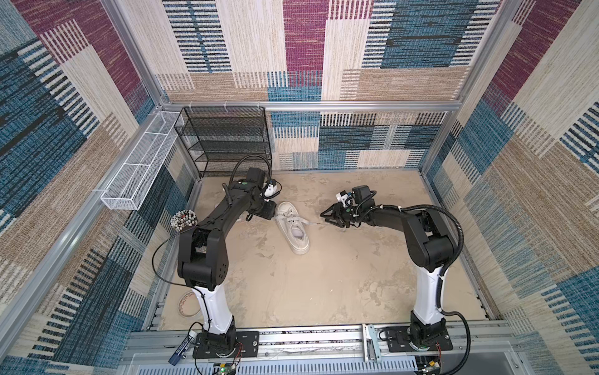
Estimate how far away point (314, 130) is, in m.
1.08
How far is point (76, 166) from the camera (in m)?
0.60
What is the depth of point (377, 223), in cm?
76.1
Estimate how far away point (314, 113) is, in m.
1.02
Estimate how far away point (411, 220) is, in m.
0.58
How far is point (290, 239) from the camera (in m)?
0.93
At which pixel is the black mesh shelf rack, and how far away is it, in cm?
(222, 142), 111.9 cm
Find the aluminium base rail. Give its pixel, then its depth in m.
(497, 350), 0.734 m
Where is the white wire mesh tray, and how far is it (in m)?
(137, 174), 0.750 m
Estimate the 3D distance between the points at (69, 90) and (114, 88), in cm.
16.4
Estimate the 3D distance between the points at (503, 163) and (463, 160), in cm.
19.9
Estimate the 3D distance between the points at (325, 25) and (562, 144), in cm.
73.1
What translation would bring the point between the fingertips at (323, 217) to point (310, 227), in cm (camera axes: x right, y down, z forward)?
-5.0, 4.8, 3.9
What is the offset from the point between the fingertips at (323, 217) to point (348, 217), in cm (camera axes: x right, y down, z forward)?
8.9, -1.0, -8.8
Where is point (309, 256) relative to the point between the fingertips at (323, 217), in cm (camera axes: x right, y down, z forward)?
-5.7, 15.1, -3.8
